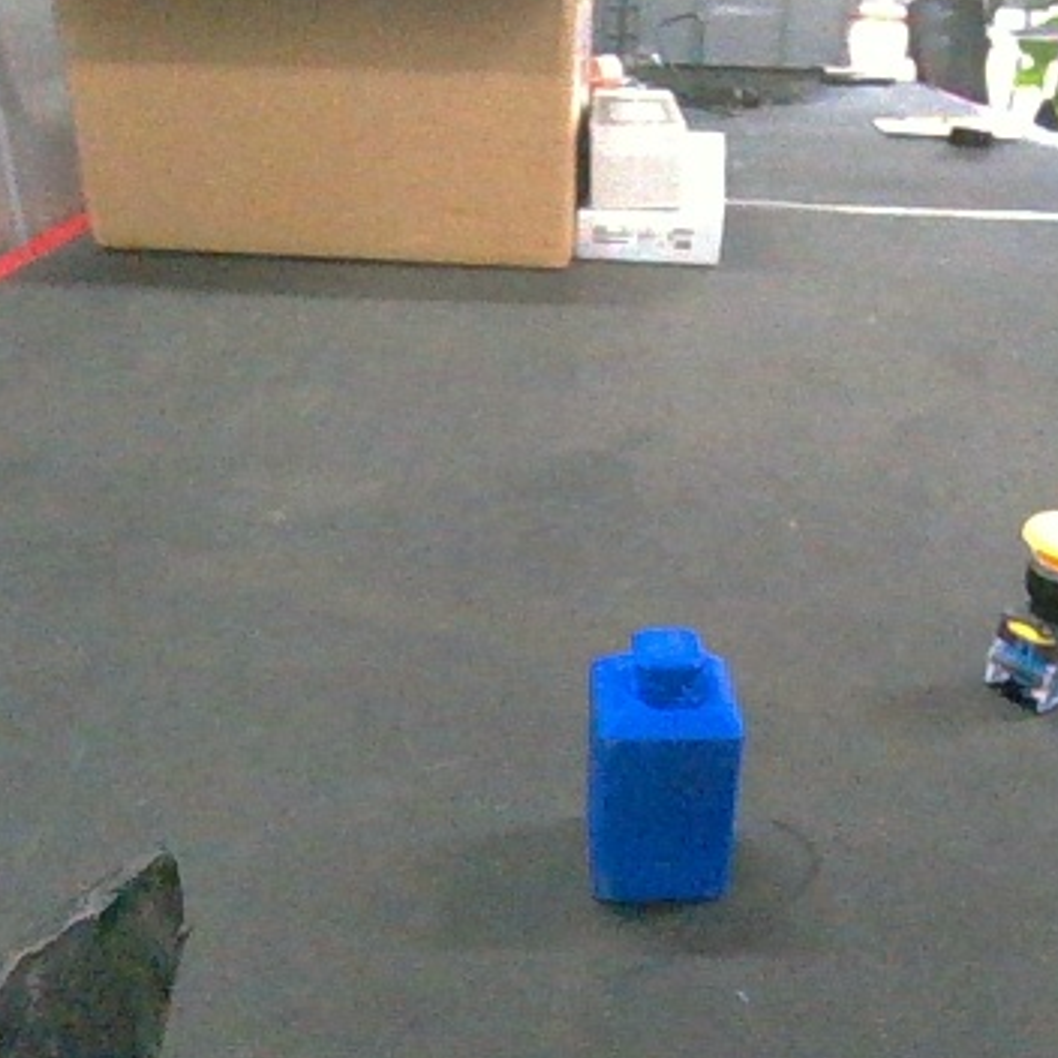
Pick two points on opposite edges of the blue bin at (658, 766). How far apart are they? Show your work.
Actual size ≈ 4.6 cm
Endpoints: (590, 766), (737, 766)
Size in pixels = 737 − 590 = 147 px
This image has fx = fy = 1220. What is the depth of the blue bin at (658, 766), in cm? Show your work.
Depth = focal length × actual size ÷ size in pixels = 1220 × 4.6 ÷ 147 = 38.2 cm
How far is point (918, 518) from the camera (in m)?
0.691
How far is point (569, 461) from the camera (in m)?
0.750
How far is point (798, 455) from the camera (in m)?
0.770
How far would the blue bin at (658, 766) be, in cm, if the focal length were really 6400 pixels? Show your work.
Depth = focal length × actual size ÷ size in pixels = 6400 × 4.6 ÷ 147 = 200.3 cm
